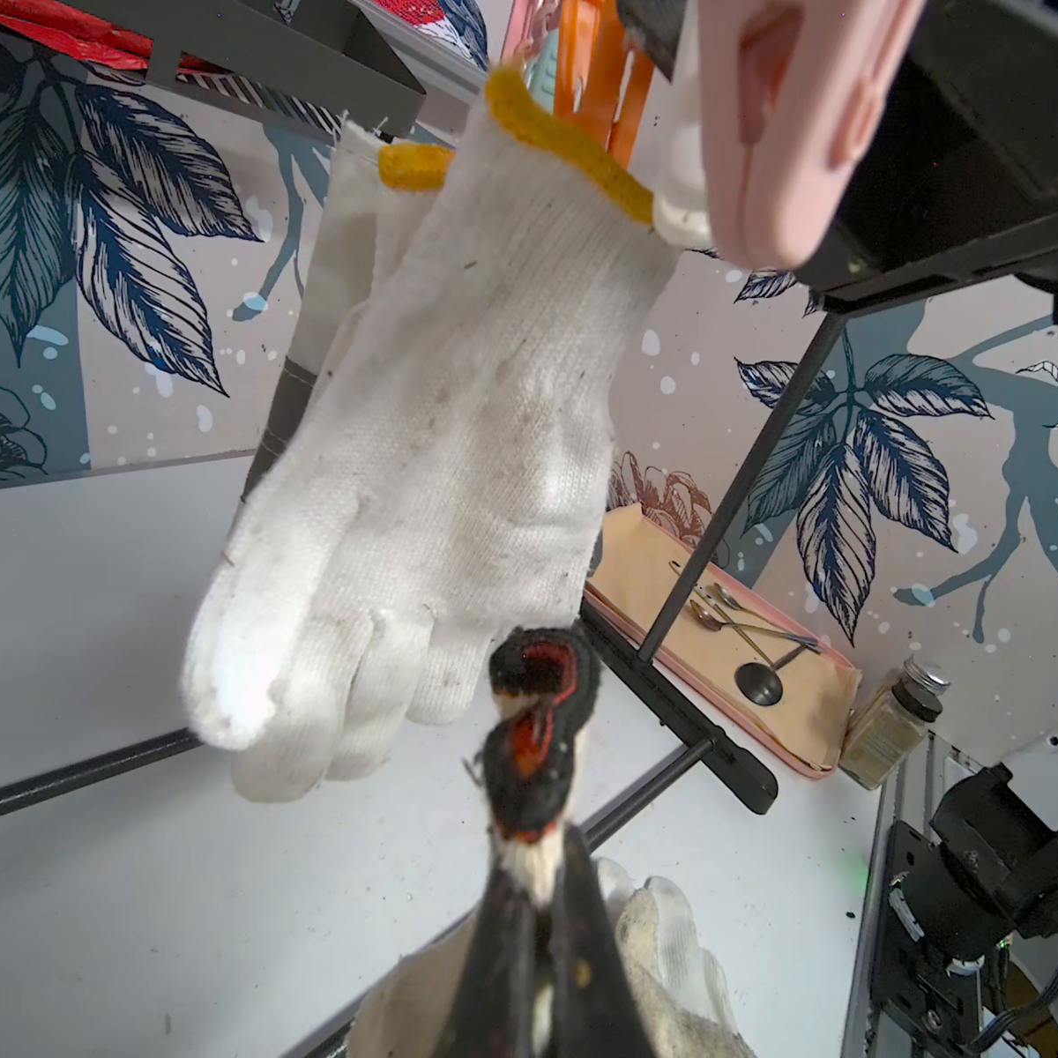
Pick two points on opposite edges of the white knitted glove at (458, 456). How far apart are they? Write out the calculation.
Physical size ~ 9.4 cm
Opposite edges: (307, 403), (604, 507)
Apparent size = sqrt((604 - 307)**2 + (507 - 403)**2) = 315 px
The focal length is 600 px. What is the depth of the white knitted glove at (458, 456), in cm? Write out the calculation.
Depth = focal length * physical size / apparent size = 600 * 9.4 / 315 = 17.9 cm
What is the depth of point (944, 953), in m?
0.445
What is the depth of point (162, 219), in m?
0.545
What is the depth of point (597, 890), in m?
0.080
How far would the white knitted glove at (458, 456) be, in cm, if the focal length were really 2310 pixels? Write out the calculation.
Depth = focal length * physical size / apparent size = 2310 * 9.4 / 315 = 68.9 cm
